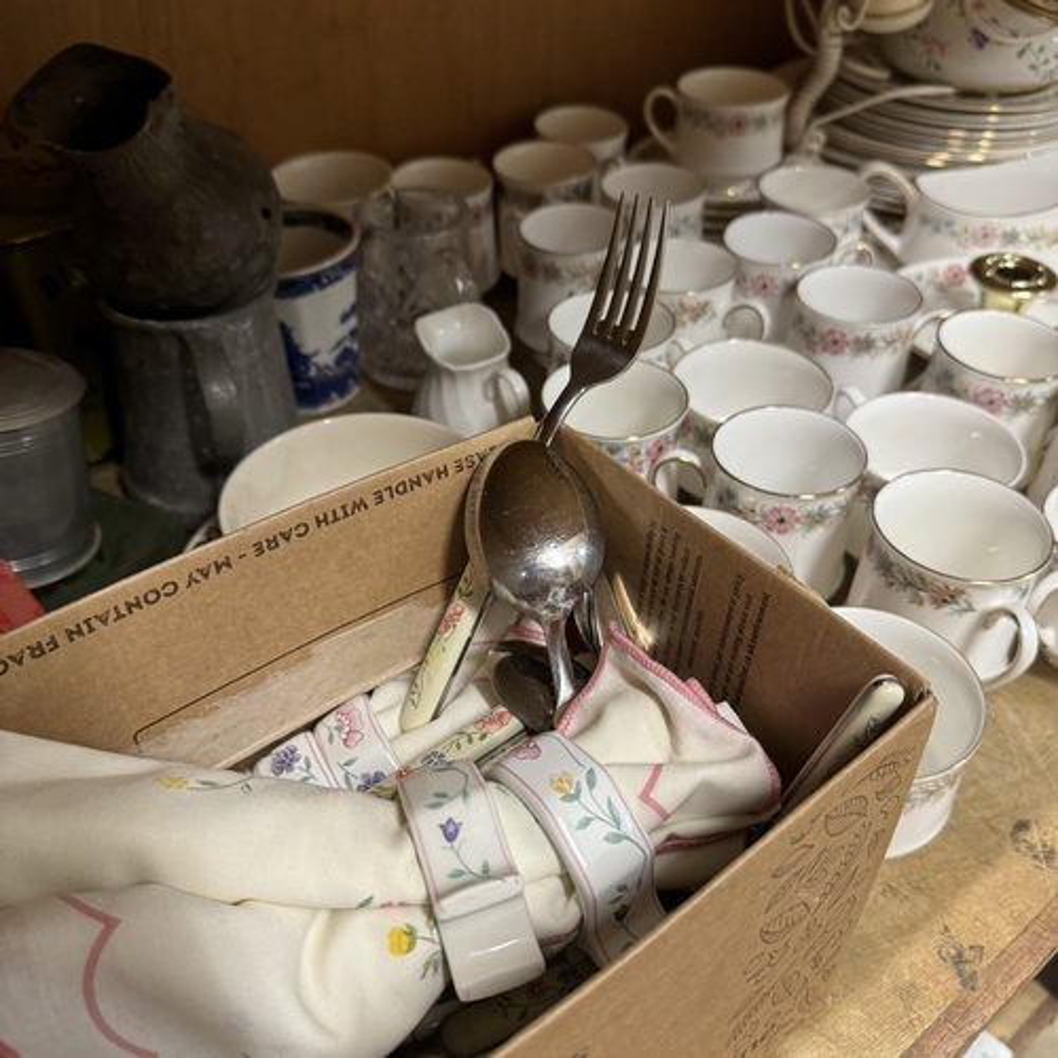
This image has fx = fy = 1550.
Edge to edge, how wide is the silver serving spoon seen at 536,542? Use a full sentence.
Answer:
Width-wise, the silver serving spoon seen at 536,542 comes in at 4.3 centimetres.
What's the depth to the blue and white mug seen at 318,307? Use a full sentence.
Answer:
The camera is separated from the blue and white mug seen at 318,307 by 64.7 centimetres.
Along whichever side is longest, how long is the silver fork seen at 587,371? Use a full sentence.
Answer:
At full length, the silver fork seen at 587,371 measures close to 20.7 centimetres.
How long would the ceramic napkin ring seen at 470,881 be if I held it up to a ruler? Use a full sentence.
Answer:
The length of the ceramic napkin ring seen at 470,881 is about 6.4 centimetres.
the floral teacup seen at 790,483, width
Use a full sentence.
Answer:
Edge to edge, the floral teacup seen at 790,483 spans 7.5 centimetres.
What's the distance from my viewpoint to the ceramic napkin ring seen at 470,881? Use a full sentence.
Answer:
The camera is separated from the ceramic napkin ring seen at 470,881 by 42.2 centimetres.
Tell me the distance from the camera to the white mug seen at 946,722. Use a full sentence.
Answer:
The distance between the lens and the white mug seen at 946,722 is 52.5 centimetres.
